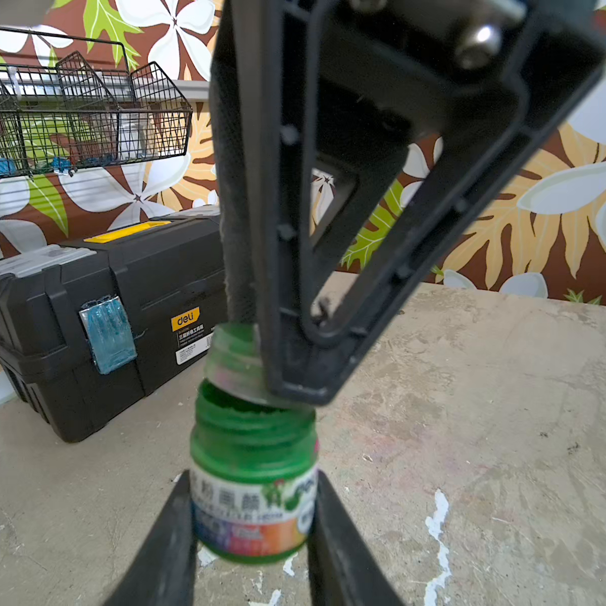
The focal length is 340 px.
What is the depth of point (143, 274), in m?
0.409
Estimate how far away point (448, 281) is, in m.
0.706
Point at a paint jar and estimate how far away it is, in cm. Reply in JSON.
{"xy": [254, 443], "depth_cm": 7.0}
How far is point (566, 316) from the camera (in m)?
0.492
